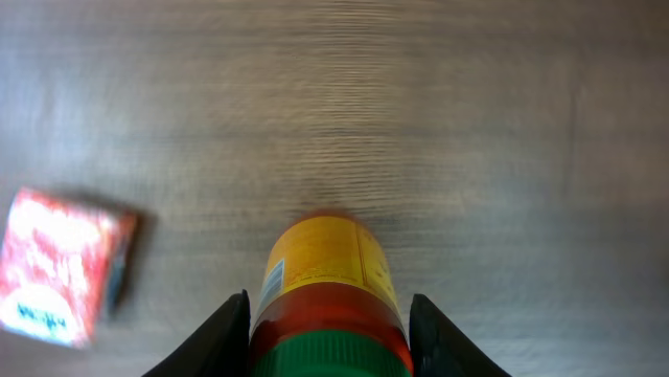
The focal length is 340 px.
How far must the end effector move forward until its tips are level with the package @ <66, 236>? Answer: 3.1 in
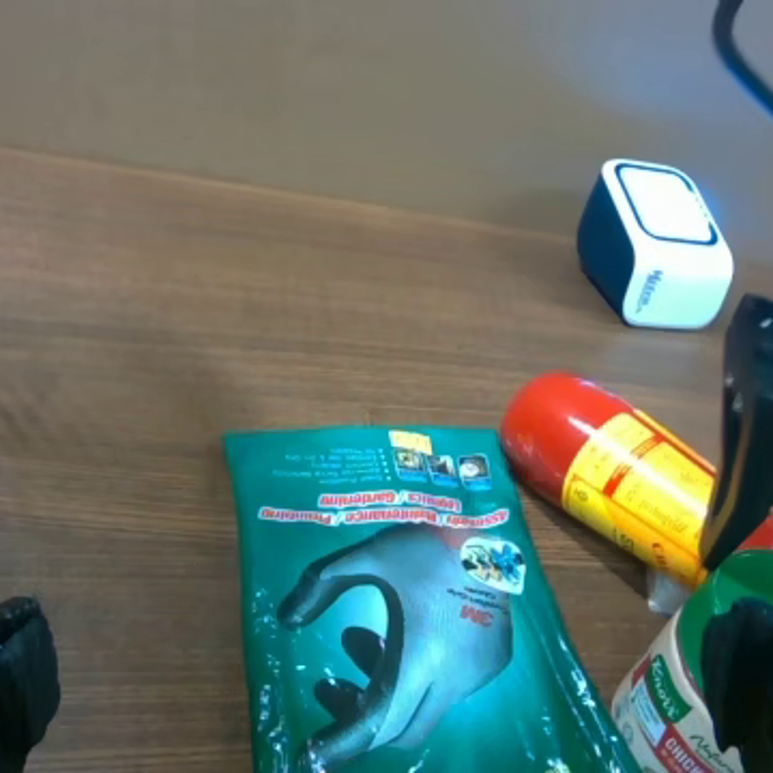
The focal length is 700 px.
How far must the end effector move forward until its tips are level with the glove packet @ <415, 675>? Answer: 4.1 in
